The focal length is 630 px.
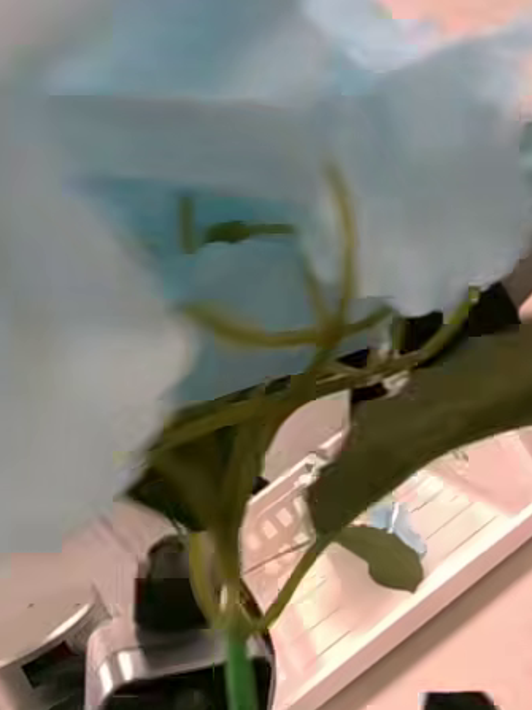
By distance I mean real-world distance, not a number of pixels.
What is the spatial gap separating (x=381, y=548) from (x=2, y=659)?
17.83 inches

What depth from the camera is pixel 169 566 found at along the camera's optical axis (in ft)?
0.471

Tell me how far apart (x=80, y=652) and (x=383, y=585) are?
441mm

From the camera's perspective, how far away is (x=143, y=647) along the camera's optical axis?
141mm

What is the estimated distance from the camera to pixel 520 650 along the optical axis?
1.574 feet

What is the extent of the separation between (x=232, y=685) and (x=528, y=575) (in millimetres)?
492

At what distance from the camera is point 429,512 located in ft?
2.345

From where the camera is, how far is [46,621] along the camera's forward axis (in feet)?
0.966

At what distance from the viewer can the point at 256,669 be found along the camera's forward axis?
14.1cm

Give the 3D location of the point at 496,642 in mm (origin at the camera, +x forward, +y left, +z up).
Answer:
(500, -193, -241)

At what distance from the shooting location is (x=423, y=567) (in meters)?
0.633

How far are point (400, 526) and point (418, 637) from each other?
0.152 m

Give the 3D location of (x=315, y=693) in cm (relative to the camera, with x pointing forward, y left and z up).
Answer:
(52.4, -4.3, -29.7)

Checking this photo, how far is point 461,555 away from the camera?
611 millimetres

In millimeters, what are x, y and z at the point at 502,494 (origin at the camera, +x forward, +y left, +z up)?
(651, -253, -150)

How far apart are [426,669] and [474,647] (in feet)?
0.152

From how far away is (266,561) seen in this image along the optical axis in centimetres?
77.5
